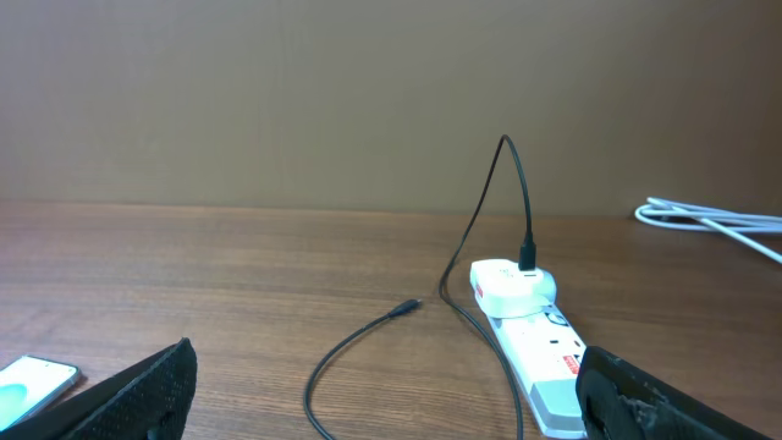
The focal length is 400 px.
1. How far must I translate sideways so my jaws align with the phone near (x=37, y=379)? Roughly is fine. Tell me briefly.
Best guess: 12in left.
2. How far is it, along the gripper's heading, from the fingertips to the phone near (x=37, y=379)? Roughly is fine. Tell me briefly.
7in.
